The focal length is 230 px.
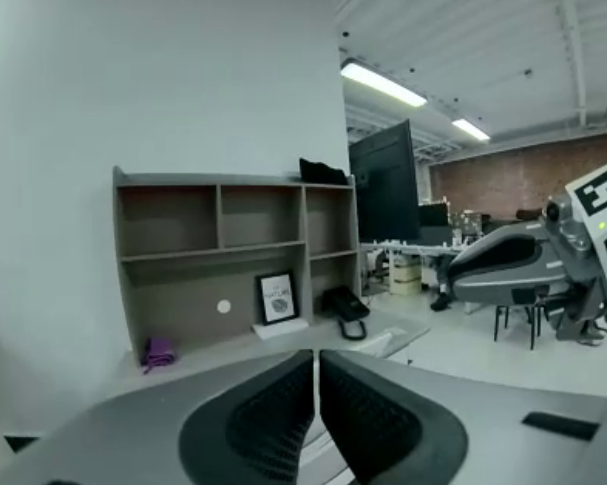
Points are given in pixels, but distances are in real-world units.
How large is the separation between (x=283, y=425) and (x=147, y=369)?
2.490 ft

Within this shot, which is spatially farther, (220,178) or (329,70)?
(329,70)

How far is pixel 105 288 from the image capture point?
2.168ft

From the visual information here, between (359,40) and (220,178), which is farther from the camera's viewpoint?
(359,40)

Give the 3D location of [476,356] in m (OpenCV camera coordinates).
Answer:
(1.417, 0.965, 1.540)

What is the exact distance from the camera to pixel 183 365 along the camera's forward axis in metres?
0.648

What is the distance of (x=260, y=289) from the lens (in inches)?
36.26

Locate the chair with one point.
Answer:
(326, 467)

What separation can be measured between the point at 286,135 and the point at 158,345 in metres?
0.950

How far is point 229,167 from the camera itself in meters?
0.842

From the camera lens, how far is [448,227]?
2.522 meters

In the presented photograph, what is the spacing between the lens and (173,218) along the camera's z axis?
29.72 inches

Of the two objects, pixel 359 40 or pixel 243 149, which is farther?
pixel 359 40

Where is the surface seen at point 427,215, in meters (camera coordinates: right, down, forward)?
(1.630, -0.353, 2.817)

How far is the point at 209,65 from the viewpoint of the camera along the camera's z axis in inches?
30.13

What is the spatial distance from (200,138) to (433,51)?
2687 millimetres

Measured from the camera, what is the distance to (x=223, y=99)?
2.653 ft

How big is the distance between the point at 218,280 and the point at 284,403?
2.699 ft
